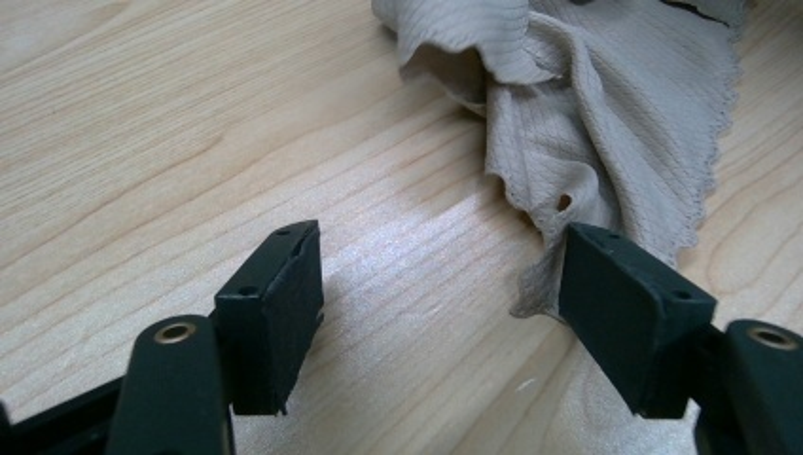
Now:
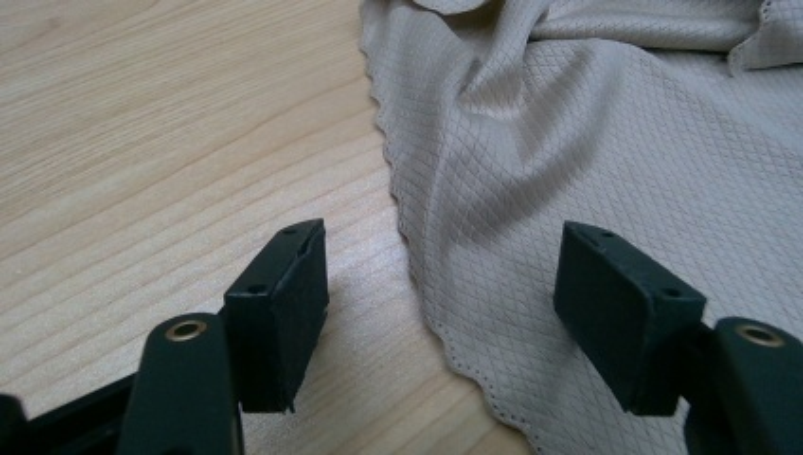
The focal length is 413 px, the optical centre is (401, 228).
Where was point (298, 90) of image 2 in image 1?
[137, 168]
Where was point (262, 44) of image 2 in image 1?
[102, 112]
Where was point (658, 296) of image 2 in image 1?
on the gripper
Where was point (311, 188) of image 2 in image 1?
[136, 295]
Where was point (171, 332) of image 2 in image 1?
on the gripper
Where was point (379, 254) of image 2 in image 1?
moved
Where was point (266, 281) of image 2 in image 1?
on the gripper
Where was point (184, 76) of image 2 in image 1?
[2, 159]
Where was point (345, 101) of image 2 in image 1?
[190, 178]
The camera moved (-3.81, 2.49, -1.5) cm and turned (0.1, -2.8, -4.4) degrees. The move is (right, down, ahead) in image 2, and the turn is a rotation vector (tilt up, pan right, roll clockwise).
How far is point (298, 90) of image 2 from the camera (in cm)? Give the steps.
Same point in image 1: (137, 168)
Lens distortion: small
Corrected for the turn = (137, 168) rotated by (-0.1, 2.8, 4.4) degrees = (170, 152)
Disparity in x = 170 - 298 = -128 px
Pixels from centre = 170 - 401 = -231 px
Depth = (focal length * move right - pixels from centre * move ahead) / disparity = (413 * (-3.81) - (-231) * (-1.5)) / (-128) = (-1573.53 - 346.5) / (-128) = -1920.03 / (-128) = 15.0 cm
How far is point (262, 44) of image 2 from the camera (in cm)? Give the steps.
Same point in image 1: (102, 112)
Lens distortion: small
Corrected for the turn = (102, 112) rotated by (-0.1, 2.8, 4.4) degrees = (141, 95)
Disparity in x = 141 - 262 = -121 px
Pixels from centre = 141 - 401 = -260 px
Depth = (focal length * move right - pixels from centre * move ahead) / disparity = (413 * (-3.81) - (-260) * (-1.5)) / (-121) = (-1573.53 - 390) / (-121) = -1963.53 / (-121) = 16.2 cm
